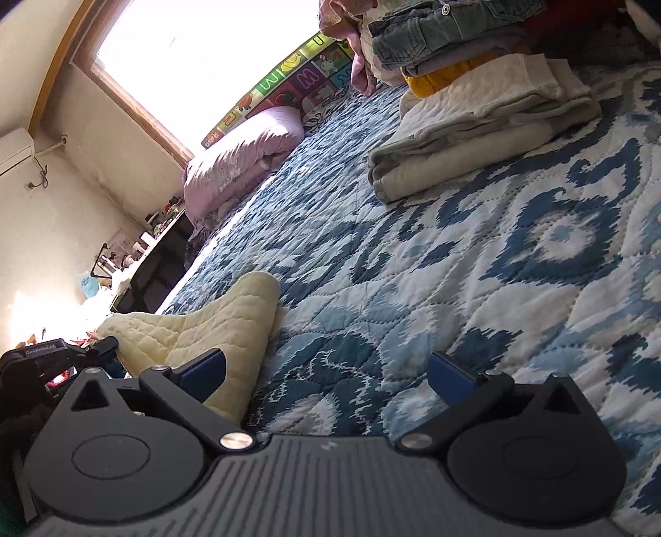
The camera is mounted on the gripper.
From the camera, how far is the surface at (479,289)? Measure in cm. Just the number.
16.3
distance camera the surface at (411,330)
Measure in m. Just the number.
0.184
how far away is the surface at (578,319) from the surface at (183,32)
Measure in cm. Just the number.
224.7
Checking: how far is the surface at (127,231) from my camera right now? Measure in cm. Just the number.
208.4
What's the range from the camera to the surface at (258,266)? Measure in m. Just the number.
0.484
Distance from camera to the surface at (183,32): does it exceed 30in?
yes
